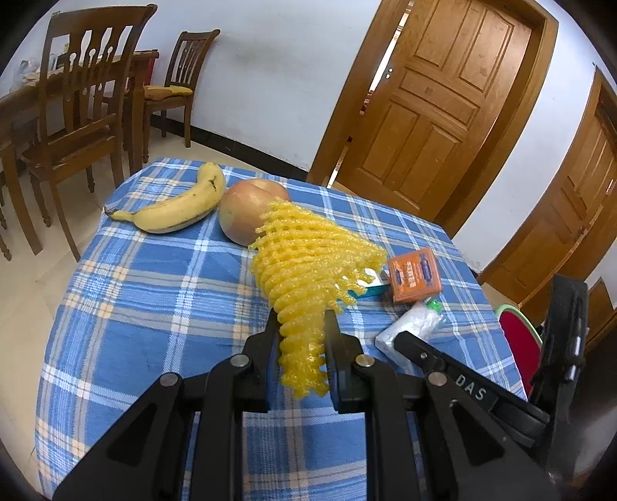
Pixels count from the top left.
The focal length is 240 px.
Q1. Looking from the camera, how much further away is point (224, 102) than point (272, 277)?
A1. 1.19 m.

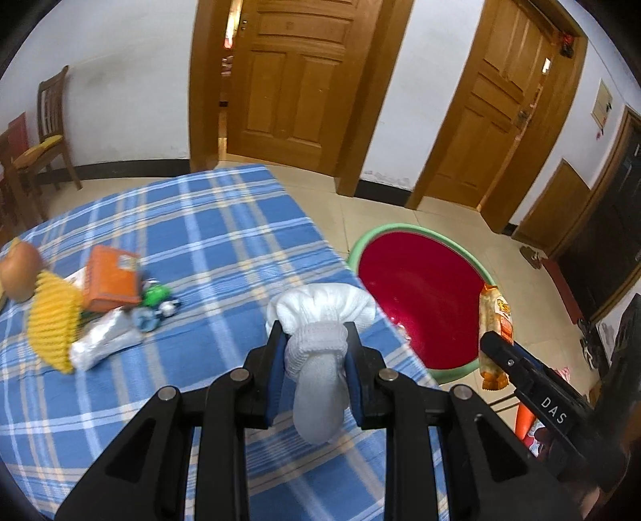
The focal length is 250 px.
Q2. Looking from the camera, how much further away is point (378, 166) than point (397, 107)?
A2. 0.27 m.

